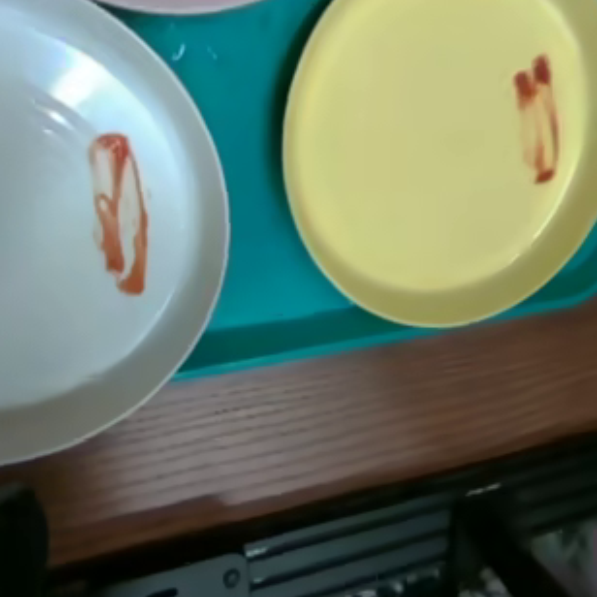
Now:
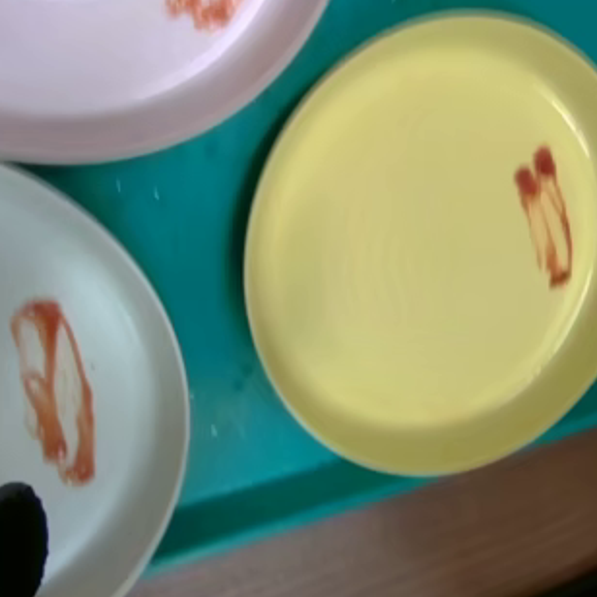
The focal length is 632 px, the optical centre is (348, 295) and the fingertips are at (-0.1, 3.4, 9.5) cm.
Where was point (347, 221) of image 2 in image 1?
[369, 103]
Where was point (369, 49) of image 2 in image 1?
out of view
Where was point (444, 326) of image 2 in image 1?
[441, 205]
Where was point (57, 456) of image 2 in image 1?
[116, 269]
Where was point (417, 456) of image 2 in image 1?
[412, 312]
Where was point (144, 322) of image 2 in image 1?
[198, 164]
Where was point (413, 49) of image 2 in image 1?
out of view
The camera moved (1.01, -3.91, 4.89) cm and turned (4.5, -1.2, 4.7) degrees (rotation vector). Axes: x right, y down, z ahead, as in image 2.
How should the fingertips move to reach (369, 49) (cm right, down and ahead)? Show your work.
Same point in image 1: out of view, so can't triangulate
Depth ≈ 22.9 cm
Right of the camera = (x - centre x) * depth / focal length = (369 - 348) * 22.9 / 632 = 0.8 cm
Down from the camera = (y - centre y) * depth / focal length = (49 - 295) * 22.9 / 632 = -8.9 cm
From the fingertips = (right, down, depth) - fingertips = (0.8, -8.9, 22.9) - (-0.1, 3.4, 9.5) = (0.9, -12.3, 13.4) cm
Between the fingers? no
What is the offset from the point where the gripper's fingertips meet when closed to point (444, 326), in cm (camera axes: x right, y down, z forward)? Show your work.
Same point in image 1: (441, 205)
Lens distortion: small
Corrected for the turn = (441, 205) rotated by (-4.5, 1.2, -4.7) degrees = (448, 247)
Disparity in y = 247 - 326 = -79 px
Pixels from centre = 247 - 295 = -48 px
Depth = (focal length * move down - pixels from centre * move ahead) / disparity = (632 * (-3.91) - (-48) * 4.89) / (-79) = (-2471.12 - (-234.72)) / (-79) = -2236.4 / (-79) = 28.3 cm
Right of the camera = (x - centre x) * depth / focal length = (444 - 348) * 28.3 / 632 = 4.3 cm
Down from the camera = (y - centre y) * depth / focal length = (326 - 295) * 28.3 / 632 = 1.4 cm
From the fingertips = (right, down, depth) - fingertips = (4.3, 1.4, 28.3) - (-0.1, 3.4, 9.5) = (4.4, -2.0, 18.8) cm
Between the fingers? no
